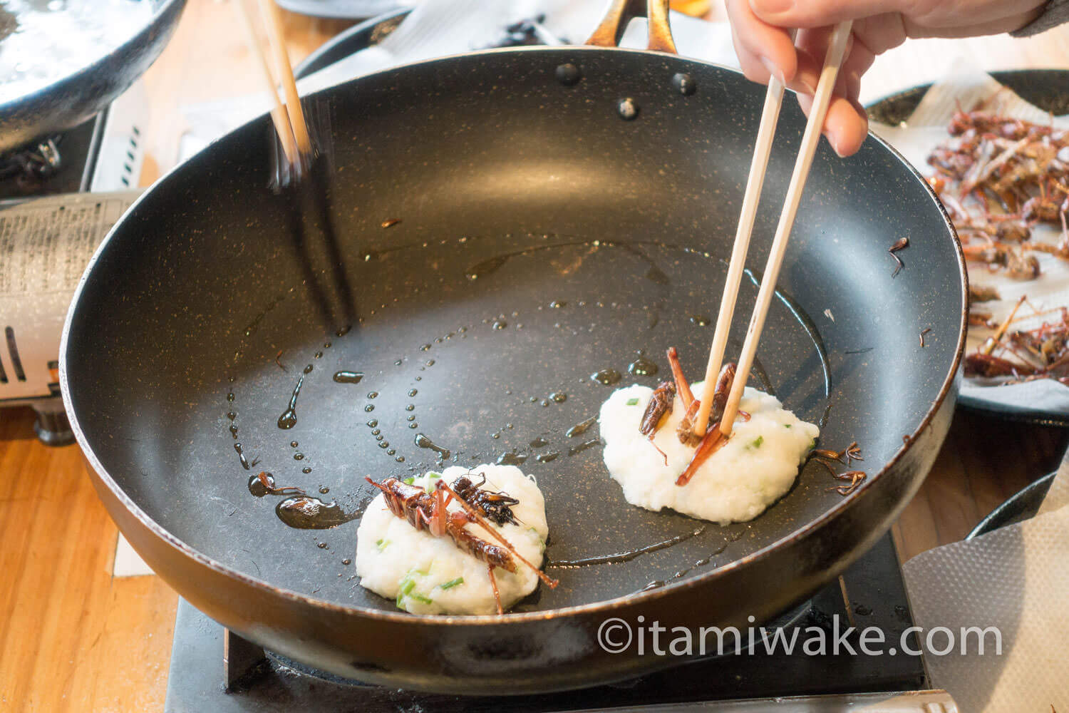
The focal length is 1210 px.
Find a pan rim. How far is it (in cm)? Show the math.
Pixel: (509, 617)
Edges: (85, 456), (958, 373)
Apparent span = √((958 - 85)² + (456 - 373)²) = 877 px
True span ≈ 25.3 cm
Distance from the camera = focal length · true span / apparent span = 1210 · 25.3 / 877 = 34.9 cm
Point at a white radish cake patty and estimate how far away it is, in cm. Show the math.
Pixel: (720, 473)
Edges: (605, 450), (802, 460)
Apparent span = √((802 - 605)² + (460 - 450)²) = 197 px
True span ≈ 7.3 cm
Distance from the camera = focal length · true span / apparent span = 1210 · 7.3 / 197 = 44.8 cm
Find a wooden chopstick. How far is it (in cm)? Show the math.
Pixel: (787, 216)
Edges: (723, 434), (848, 21)
Apparent span = √((848 - 723)² + (434 - 21)²) = 432 px
True span ≈ 14.4 cm
Distance from the camera = focal length · true span / apparent span = 1210 · 14.4 / 432 = 40.3 cm
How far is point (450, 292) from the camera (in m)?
0.540
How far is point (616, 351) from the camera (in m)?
0.510
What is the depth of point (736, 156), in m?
0.559
